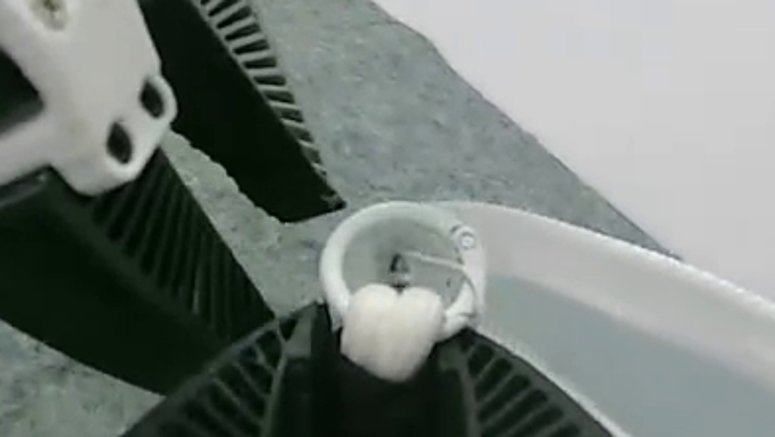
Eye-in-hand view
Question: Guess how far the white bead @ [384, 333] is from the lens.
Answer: 12.0 cm

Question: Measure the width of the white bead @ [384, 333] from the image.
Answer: 1.3 cm

